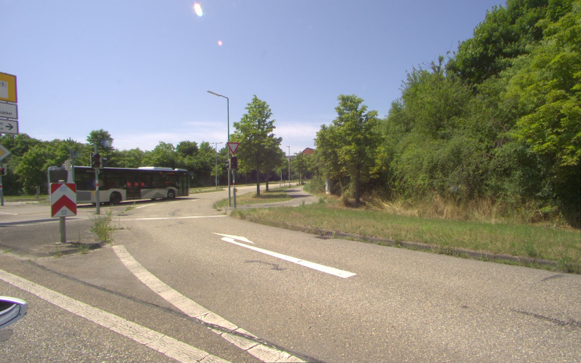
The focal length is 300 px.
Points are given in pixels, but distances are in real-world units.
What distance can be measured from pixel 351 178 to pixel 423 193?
6.09 m

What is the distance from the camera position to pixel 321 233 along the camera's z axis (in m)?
9.15

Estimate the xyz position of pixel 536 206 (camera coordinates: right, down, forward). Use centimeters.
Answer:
(907, 69, 1097)

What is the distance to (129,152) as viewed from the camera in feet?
197

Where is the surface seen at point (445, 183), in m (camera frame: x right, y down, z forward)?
(7.12, -0.15, 13.66)

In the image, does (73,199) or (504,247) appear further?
(73,199)

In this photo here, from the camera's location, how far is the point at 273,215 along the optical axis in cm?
1325

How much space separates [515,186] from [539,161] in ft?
3.79

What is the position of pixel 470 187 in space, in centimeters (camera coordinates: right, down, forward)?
(782, 0, 1297)

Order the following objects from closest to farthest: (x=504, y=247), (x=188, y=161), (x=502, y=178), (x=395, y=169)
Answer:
(x=504, y=247) < (x=502, y=178) < (x=395, y=169) < (x=188, y=161)

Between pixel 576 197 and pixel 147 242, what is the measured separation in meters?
14.2

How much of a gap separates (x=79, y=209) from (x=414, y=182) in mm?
13468

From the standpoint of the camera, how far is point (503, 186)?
11.8 metres

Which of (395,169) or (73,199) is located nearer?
(73,199)

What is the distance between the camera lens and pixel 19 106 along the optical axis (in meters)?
14.1

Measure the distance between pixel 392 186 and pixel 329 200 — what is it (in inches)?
197

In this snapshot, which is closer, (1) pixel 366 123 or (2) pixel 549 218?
(2) pixel 549 218

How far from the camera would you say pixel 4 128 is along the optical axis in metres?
13.6

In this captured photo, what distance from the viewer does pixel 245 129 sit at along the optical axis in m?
26.7

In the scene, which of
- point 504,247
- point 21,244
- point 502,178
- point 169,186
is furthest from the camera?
point 169,186

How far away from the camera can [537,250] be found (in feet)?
18.9

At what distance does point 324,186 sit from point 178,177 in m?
15.3

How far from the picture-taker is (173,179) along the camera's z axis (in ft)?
96.2
